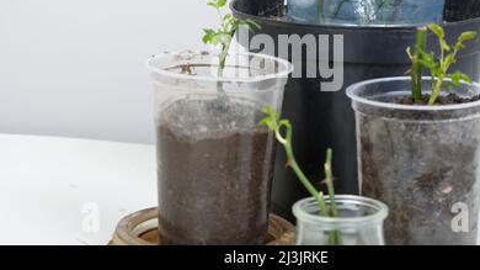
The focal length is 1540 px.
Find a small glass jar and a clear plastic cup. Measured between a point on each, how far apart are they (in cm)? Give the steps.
Small glass jar: at (344, 226), depth ≈ 96.7 cm
Clear plastic cup: at (214, 146), depth ≈ 104.0 cm
Offset across the image ≈ 9.6 cm
Depth offset = 104.0 - 96.7 = 7.3 cm
Total distance = √(offset across the image² + depth offset²) = √(9.6² + 7.3²) = 12.1 cm
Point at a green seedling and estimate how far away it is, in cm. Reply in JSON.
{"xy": [293, 164], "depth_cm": 97.8}
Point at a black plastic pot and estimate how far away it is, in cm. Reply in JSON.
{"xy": [357, 65], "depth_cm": 112.2}
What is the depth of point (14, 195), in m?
1.274
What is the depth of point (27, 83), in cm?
149.6
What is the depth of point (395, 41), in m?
1.110
